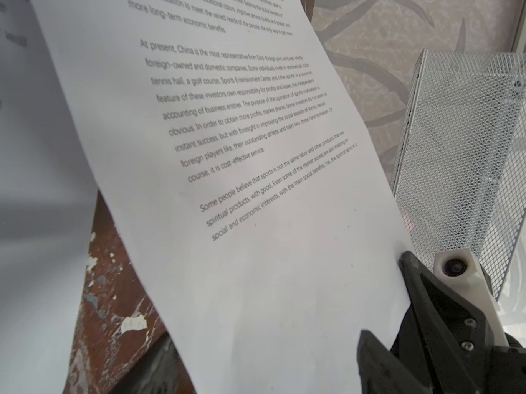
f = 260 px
How far ahead along the tool axis is the top sheet at 227,145 from the TCP?
A: 3cm
B: 2cm
C: 6cm
C
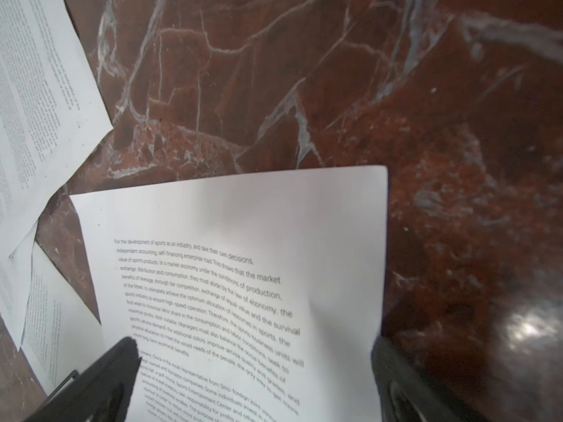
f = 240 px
How far ahead along the tool axis is the separate sheet at 236,267 from the TCP?
A: 4cm
B: 6cm
A
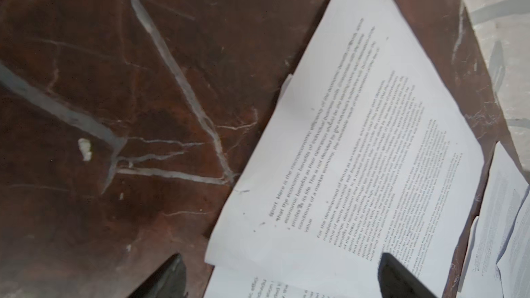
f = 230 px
How far ahead along the tool axis is the sheet at 360,179 from the TCP?
A: 6cm
B: 4cm
C: 9cm
C
